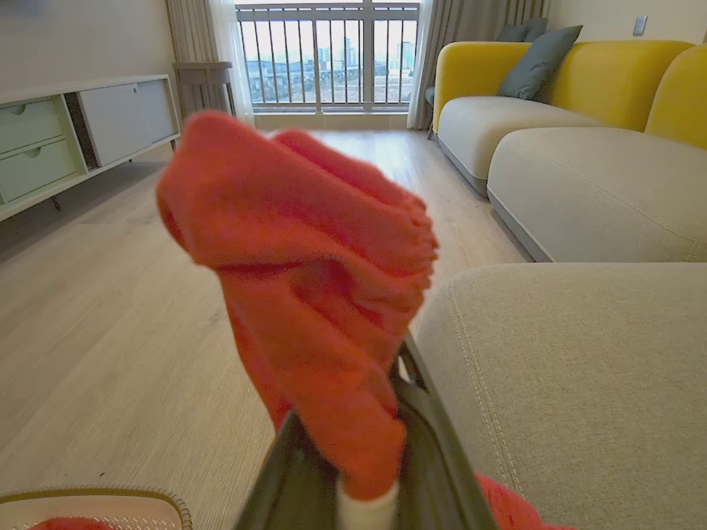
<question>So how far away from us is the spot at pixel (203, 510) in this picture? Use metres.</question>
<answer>0.62 metres</answer>
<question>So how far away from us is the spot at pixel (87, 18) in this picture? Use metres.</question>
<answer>2.21 metres</answer>
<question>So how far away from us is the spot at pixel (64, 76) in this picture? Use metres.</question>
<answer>2.04 metres</answer>
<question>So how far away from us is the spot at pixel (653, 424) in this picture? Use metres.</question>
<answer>0.29 metres</answer>
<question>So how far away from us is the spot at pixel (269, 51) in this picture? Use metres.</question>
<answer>3.77 metres</answer>
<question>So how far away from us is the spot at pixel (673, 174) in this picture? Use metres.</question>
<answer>0.92 metres</answer>
